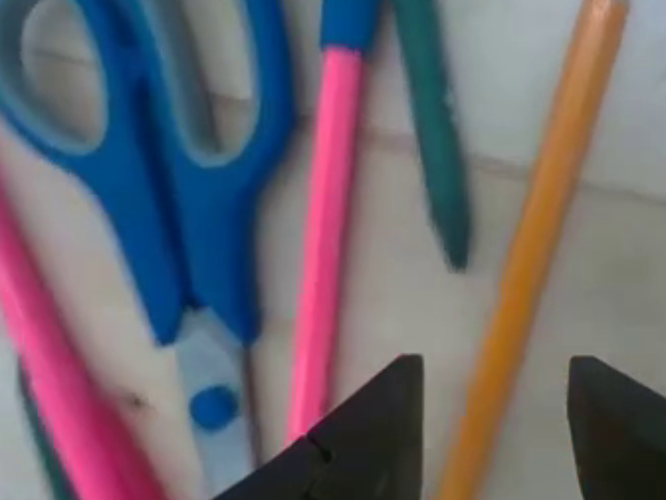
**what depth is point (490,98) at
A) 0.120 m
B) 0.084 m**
A

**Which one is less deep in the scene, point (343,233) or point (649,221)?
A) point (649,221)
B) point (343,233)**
A

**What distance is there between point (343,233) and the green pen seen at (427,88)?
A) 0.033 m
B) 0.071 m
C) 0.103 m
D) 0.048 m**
A

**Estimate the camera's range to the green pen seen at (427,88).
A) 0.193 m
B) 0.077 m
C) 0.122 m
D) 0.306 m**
C

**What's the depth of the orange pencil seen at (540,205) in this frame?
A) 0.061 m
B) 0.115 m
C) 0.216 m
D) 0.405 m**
B

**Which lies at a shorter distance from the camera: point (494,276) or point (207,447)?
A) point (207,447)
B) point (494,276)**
B

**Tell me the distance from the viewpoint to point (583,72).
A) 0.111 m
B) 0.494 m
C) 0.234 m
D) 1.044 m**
A

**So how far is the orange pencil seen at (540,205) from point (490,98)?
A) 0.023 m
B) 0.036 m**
A

